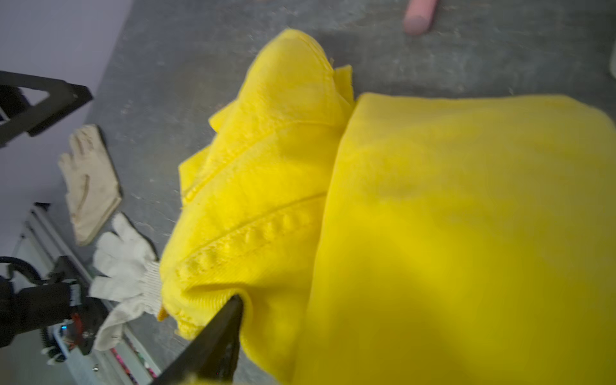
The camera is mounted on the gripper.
In the camera's frame, with x right, y up, z backward, what is the (x, y, z) position of the pink handle in inches?

(4.6, 6.2, -8.6)

